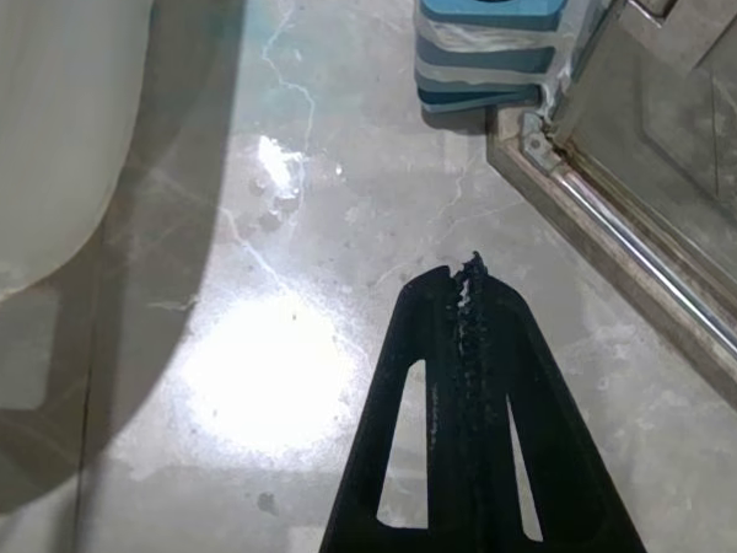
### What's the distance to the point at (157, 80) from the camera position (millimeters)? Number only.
717

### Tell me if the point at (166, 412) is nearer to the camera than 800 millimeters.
Yes.

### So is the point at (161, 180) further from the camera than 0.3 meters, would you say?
Yes.

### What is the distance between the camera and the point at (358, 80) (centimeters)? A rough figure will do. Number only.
72

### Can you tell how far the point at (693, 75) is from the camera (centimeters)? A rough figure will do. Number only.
45

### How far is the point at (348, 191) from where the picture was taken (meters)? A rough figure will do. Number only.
0.69

